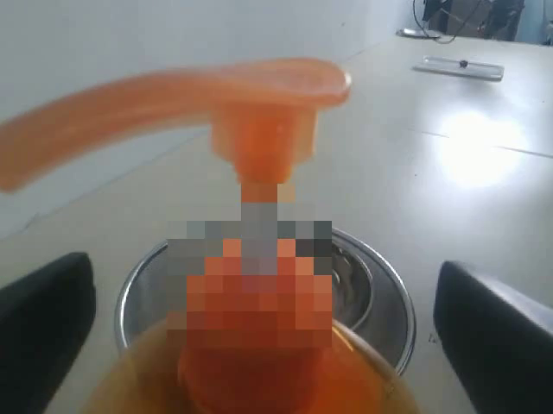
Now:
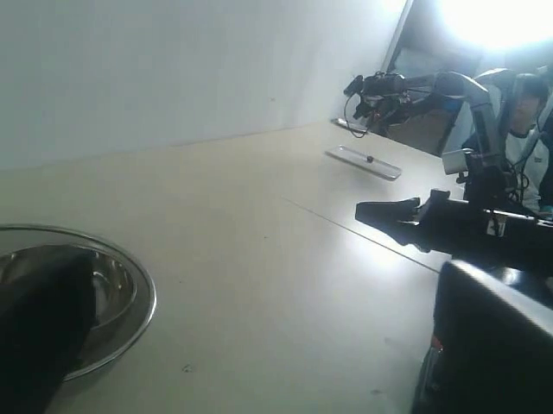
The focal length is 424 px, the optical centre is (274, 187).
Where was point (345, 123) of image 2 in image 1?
[413, 33]
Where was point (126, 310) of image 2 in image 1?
[373, 292]
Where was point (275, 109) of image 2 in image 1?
[348, 33]
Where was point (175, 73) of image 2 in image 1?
[258, 18]
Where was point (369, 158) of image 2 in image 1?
[462, 63]
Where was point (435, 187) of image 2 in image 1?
[548, 77]
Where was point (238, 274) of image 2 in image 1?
[414, 222]
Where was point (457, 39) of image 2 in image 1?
out of view
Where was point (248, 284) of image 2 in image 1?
[431, 230]
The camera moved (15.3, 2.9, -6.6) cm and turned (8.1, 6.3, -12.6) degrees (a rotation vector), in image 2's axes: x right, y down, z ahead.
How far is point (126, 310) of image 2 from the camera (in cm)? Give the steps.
Same point in image 1: (373, 292)
Lens distortion: small
Corrected for the turn = (373, 292) rotated by (-8.1, -6.3, 12.6) degrees = (296, 371)
Parallax in x = 296 - 126 = 170 px
Pixels from centre = 296 - 274 = 22 px
Depth = (focal length * move right - pixels from centre * move ahead) / parallax = (424 * 15.3 - 22 * (-6.6)) / 170 = (6487.2 - (-145.2)) / 170 = 6632.4 / 170 = 39.0 cm
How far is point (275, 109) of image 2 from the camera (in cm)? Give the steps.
Same point in image 1: (348, 33)
Lens distortion: small
Corrected for the turn = (348, 33) rotated by (-8.1, -6.3, 12.6) degrees = (323, 113)
Parallax in x = 323 - 275 = 48 px
Pixels from centre = 323 - 274 = 49 px
Depth = (focal length * move right - pixels from centre * move ahead) / parallax = (424 * 15.3 - 49 * (-6.6)) / 48 = (6487.2 - (-323.4)) / 48 = 6810.6 / 48 = 141.9 cm
